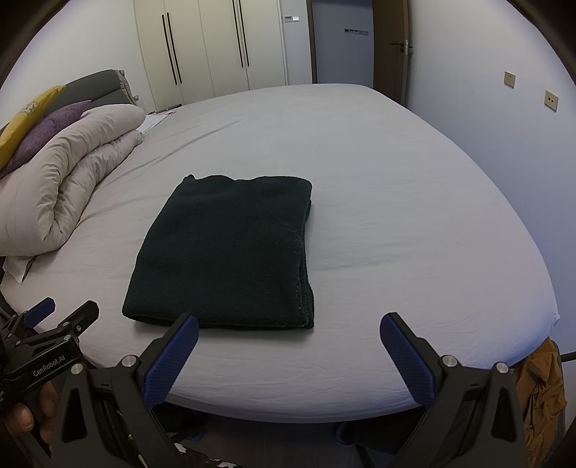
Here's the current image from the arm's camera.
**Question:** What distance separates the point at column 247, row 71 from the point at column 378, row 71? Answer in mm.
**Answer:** ~2039 mm

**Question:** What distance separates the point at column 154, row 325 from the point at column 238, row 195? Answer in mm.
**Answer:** ~243 mm

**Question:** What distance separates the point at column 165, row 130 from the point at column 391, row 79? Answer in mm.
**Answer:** ~2962 mm

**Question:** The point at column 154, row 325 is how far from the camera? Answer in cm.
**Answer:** It's 23.4 cm away.

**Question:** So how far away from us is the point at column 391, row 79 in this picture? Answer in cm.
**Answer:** Estimated at 211.0 cm.

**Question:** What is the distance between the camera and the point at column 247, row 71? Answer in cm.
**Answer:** Its depth is about 187.9 cm.

